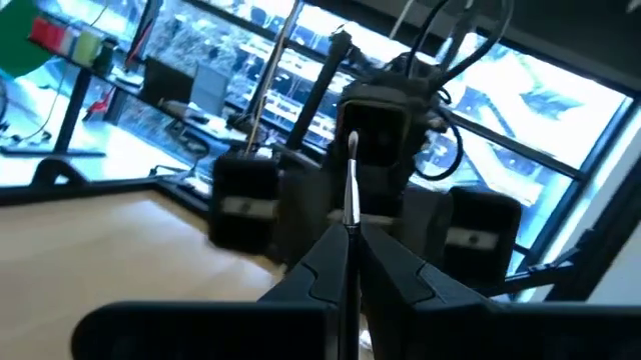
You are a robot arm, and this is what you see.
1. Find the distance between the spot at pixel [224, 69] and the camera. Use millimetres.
It's 3333 millimetres away.
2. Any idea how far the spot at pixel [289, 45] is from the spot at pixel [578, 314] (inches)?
Roughly 135.3 inches.
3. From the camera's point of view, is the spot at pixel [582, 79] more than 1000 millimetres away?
Yes.
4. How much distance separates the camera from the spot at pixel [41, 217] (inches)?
The camera is 16.3 inches from the spot at pixel [41, 217].
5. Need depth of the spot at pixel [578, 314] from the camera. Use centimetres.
Somewhere near 3.4 centimetres.
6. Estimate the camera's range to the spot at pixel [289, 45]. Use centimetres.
316.8 centimetres, roughly.
